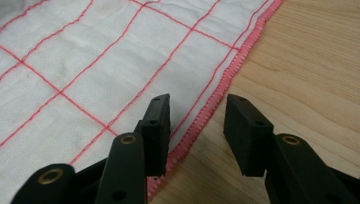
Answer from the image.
The red hem at (212, 102) is at a depth of twelve centimetres.
Point (124, 51) lies at a distance from the red hem at (212, 102) of about eight centimetres.
Measured from the camera, point (154, 38) is fifteen centimetres away.
Seen from the camera, point (124, 51) lies at a depth of fourteen centimetres.
Point (216, 145) is at a depth of eleven centimetres.
The distance of point (58, 119) from point (291, 120) is about fifteen centimetres.
The 3D distance between point (261, 54) and point (216, 145) comes to eight centimetres.
